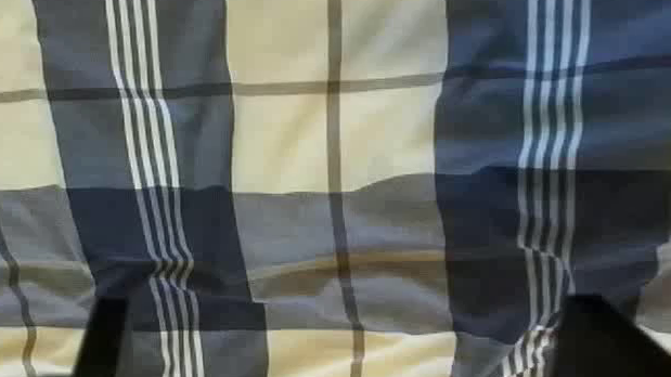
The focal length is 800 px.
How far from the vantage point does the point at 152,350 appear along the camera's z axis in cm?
69.6

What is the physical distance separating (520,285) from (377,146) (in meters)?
0.16

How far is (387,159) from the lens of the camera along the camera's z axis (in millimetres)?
607

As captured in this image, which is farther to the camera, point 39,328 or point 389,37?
point 39,328

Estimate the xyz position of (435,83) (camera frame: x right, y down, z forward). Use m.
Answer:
(0.068, -0.073, 0.585)

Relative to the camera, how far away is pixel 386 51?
0.57 meters

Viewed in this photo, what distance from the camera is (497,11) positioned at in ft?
1.86

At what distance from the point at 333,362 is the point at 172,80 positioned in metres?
0.27

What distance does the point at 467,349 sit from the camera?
26.31 inches

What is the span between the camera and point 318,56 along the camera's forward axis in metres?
0.58

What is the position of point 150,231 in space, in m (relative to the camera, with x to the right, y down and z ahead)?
(-0.155, 0.036, 0.652)

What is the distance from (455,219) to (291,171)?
13.0 centimetres

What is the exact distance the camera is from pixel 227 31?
1.901 ft

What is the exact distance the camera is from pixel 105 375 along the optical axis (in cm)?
12.2

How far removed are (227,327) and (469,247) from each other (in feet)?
0.70

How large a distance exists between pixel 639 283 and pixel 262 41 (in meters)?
0.33

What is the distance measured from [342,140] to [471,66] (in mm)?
102

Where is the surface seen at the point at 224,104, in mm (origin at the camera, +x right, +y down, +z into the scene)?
(-84, -64, 598)

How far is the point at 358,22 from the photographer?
1.864 feet
